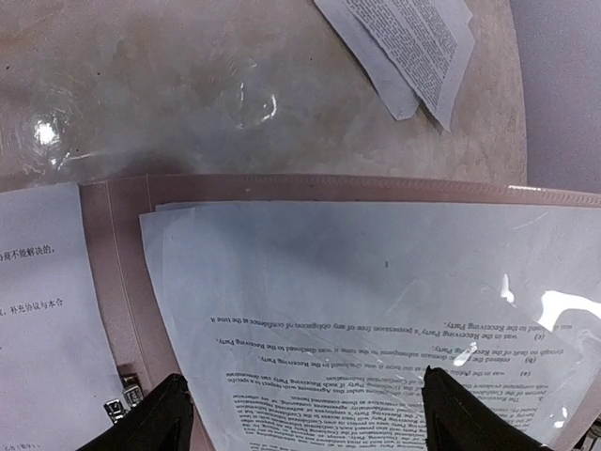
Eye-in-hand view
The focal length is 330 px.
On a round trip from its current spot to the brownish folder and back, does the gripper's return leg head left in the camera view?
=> No
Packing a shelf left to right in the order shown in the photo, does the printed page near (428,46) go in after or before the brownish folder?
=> After
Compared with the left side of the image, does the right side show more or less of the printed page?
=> More
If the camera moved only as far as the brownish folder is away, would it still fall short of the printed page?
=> Yes
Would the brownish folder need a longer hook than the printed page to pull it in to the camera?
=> No
